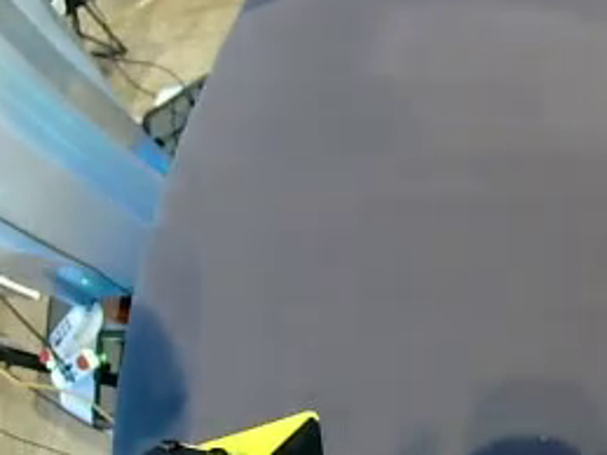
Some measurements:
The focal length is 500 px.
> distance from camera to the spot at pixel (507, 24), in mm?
311 millimeters
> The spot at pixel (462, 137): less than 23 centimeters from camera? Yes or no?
No
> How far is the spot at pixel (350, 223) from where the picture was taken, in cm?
30.0 centimeters
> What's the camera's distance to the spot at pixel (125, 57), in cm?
207.1 centimeters
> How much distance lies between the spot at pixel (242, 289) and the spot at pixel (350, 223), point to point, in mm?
83 millimeters
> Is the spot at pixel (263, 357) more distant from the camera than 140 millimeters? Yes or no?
Yes
